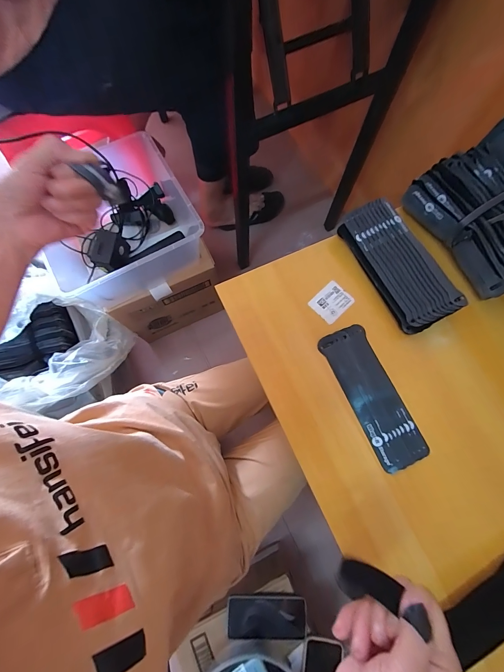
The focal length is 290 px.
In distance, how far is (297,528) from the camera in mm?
787

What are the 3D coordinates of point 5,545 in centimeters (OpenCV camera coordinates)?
(-13.8, 11.8, 16.0)

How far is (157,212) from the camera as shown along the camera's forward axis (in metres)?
0.732

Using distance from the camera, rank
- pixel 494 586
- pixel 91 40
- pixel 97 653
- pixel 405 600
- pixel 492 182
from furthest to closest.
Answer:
pixel 91 40 > pixel 492 182 > pixel 494 586 > pixel 405 600 > pixel 97 653

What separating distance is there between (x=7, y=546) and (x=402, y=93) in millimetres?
952

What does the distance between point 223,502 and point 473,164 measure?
598 millimetres

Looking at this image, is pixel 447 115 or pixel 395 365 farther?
pixel 447 115

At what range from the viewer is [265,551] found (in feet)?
2.514

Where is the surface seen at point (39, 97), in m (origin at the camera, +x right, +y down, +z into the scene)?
(-0.421, -0.474, 0.573)

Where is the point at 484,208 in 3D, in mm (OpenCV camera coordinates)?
(322, -177, 400)

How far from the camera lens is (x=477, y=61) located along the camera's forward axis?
1.891 feet

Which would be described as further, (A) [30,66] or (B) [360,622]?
(A) [30,66]

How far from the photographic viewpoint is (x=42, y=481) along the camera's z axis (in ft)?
0.667

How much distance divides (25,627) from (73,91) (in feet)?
2.586

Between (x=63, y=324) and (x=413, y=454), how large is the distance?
784 millimetres

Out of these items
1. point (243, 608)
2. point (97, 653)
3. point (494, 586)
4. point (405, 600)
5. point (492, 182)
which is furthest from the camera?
point (243, 608)

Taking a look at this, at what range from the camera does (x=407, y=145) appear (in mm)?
736

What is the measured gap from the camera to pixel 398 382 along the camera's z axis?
418 millimetres

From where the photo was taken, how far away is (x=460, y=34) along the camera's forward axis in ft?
1.797

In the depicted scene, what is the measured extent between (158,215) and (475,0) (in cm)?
72.5

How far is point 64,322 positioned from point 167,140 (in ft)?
3.261

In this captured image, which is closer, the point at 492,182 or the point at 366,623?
the point at 366,623

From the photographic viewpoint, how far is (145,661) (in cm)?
18.9
